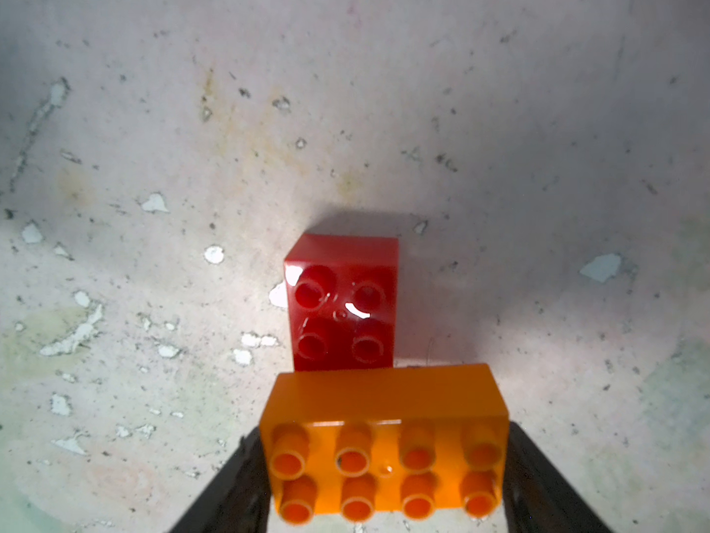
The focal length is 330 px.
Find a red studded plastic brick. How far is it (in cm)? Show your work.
Pixel: (341, 271)
Opposite edges: (288, 302), (395, 302)
Span in pixels = 395 - 288 = 107 px
Real span: about 2.9 cm
Distance from the camera = focal length * real span / span in pixels = 330 * 2.9 / 107 = 8.9 cm
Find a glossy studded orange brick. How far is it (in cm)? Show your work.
Pixel: (377, 439)
Opposite edges: (264, 449), (507, 439)
Span in pixels = sqrt((507 - 264)^2 + (449 - 439)^2) = 243 px
Real span: about 5.9 cm
Distance from the camera = focal length * real span / span in pixels = 330 * 5.9 / 243 = 8.0 cm
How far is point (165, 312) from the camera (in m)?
0.12
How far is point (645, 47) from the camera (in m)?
0.09
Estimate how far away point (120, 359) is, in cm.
13.5
